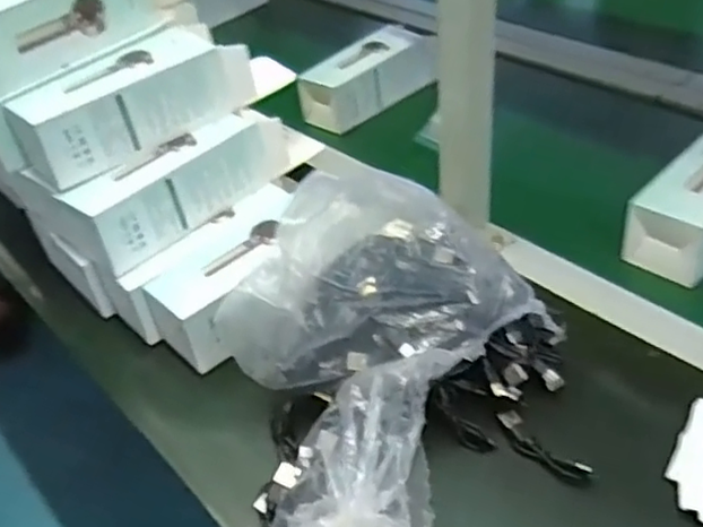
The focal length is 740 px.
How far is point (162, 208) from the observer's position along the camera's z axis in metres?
0.59

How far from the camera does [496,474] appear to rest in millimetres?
472

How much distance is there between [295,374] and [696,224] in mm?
322

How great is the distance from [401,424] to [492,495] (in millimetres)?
91

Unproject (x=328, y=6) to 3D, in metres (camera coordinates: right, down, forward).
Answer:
(-0.045, -0.501, 1.451)

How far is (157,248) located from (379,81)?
396mm

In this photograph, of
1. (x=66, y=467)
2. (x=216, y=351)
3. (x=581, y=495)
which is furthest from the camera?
(x=66, y=467)

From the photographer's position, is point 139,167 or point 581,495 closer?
point 581,495

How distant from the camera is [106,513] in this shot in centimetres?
137.5

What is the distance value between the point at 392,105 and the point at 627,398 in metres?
0.50

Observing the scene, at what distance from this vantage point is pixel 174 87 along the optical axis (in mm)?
611

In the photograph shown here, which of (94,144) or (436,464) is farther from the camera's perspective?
(94,144)

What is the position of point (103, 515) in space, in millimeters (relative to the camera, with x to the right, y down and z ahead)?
(-458, 464, 1375)

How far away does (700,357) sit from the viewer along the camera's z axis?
0.53m

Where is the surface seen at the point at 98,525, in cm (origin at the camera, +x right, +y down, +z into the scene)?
(-46.1, 47.8, 136.0)

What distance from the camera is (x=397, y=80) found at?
0.90 m

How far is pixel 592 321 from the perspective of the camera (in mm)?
552

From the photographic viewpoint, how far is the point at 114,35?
0.63 metres

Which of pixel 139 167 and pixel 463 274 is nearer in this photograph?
pixel 463 274

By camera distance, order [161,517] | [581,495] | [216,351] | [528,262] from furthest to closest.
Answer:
[161,517] > [528,262] > [216,351] > [581,495]

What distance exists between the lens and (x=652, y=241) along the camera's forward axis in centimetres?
59.9

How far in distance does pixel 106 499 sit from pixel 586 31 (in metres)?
1.38

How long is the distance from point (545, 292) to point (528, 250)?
2.37 inches
